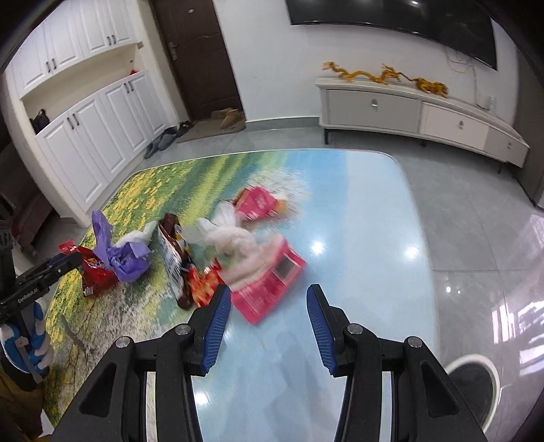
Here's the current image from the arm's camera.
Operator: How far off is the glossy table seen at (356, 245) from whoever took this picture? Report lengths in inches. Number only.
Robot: 7.6
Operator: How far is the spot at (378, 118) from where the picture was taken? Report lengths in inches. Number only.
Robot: 37.5
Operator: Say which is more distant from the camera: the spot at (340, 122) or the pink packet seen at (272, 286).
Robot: spot at (340, 122)
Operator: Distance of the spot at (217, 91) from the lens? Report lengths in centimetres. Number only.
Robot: 178.7
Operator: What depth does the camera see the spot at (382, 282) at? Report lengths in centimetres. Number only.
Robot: 16.3
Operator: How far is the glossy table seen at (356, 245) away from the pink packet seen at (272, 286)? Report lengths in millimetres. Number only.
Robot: 93
